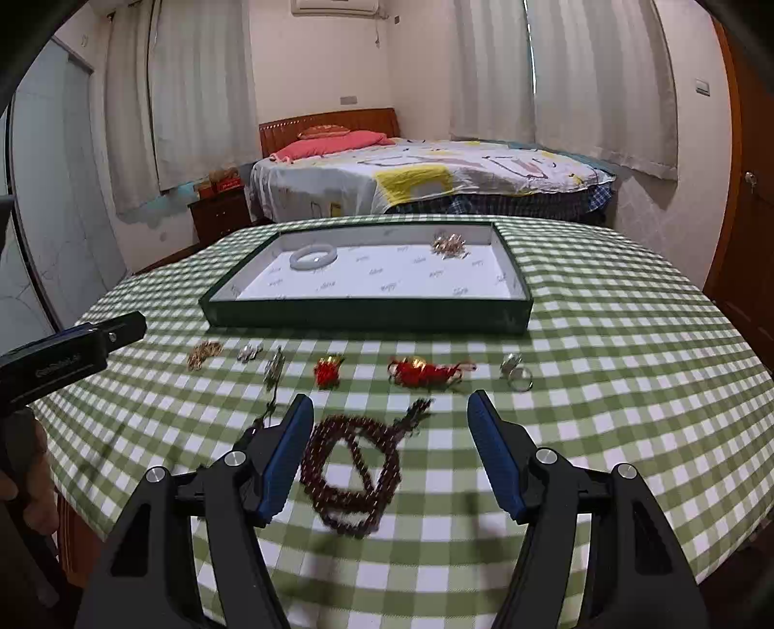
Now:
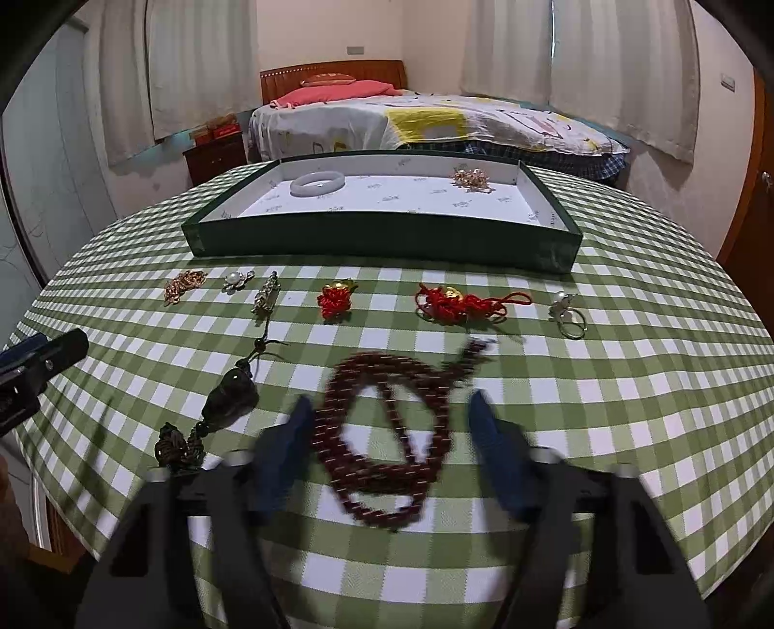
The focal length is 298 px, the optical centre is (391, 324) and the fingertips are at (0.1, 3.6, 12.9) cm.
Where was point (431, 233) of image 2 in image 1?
[402, 312]
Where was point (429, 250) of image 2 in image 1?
[402, 325]
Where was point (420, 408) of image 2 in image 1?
[377, 453]
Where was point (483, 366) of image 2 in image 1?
[433, 421]
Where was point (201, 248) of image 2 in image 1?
[215, 320]
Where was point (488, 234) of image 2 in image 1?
[449, 309]
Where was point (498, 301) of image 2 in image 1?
[453, 367]
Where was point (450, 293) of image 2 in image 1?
[416, 363]
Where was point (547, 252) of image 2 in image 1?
[502, 319]
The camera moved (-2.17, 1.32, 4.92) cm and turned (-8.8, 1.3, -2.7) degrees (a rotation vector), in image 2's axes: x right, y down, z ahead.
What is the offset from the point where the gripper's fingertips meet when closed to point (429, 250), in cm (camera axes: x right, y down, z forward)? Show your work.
Same point in image 1: (402, 325)
Lens distortion: small
With the camera's turn undone = (402, 325) rotated by (8.8, -1.3, 2.7) degrees = (396, 279)
Shift in x = 396 - 429 = -33 px
Pixels from centre = 396 - 391 = 5 px
Depth = (focal length * move right - pixels from centre * move ahead) / shift = (298 * (-2.17) - 5 * 4.92) / (-33) = (-646.66 - 24.6) / (-33) = -671.26 / (-33) = 20.3 cm
Right of the camera: about 2.7 cm
Down from the camera: about -5.2 cm
Offset = (right, down, depth) - fingertips = (2.7, -5.2, 20.3) - (0.1, 3.6, 12.9) = (2.6, -8.8, 7.4) cm
Between the fingers? no
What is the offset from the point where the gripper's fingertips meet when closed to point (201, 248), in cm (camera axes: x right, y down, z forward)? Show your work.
Same point in image 1: (215, 320)
Lens distortion: too large to triangulate
Depth: about 22.5 cm
Right of the camera: about -17.4 cm
Down from the camera: about -6.9 cm
Offset = (right, down, depth) - fingertips = (-17.4, -6.9, 22.5) - (0.1, 3.6, 12.9) = (-17.5, -10.5, 9.6) cm
Between the fingers? no
